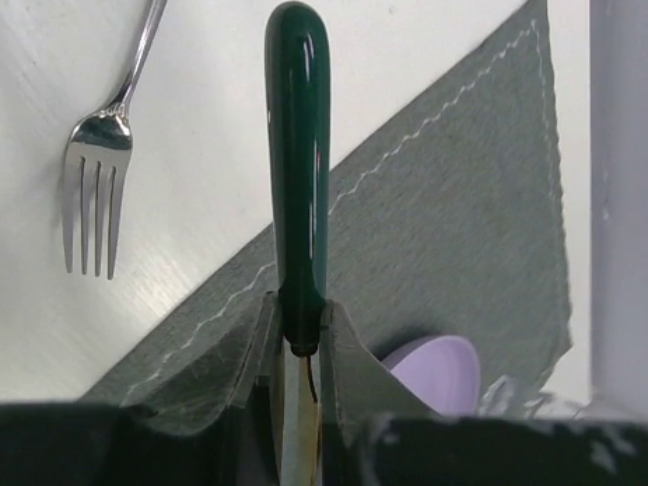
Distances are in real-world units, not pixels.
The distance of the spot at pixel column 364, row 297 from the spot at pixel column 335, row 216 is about 7.7 centimeters.
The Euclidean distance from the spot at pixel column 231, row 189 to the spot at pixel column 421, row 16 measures 16.6 centimeters.
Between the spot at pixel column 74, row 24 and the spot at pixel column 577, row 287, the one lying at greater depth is the spot at pixel column 577, row 287.
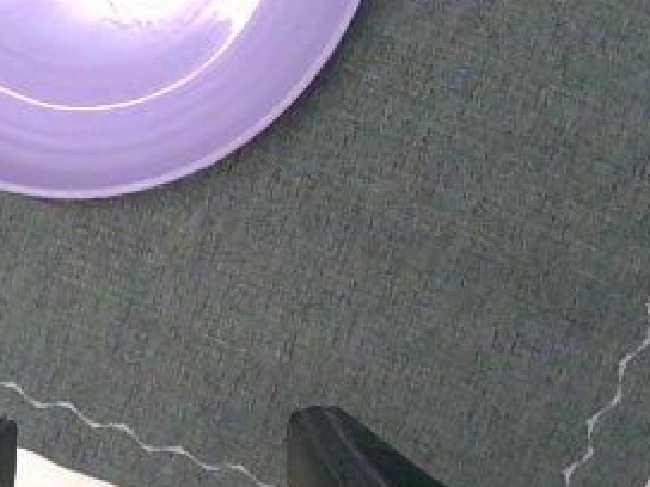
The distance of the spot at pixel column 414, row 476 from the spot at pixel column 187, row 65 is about 23.4 centimeters.
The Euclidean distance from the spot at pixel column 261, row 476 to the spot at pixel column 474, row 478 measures 7.4 centimeters.
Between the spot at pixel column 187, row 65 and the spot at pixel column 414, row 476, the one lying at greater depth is the spot at pixel column 187, row 65.
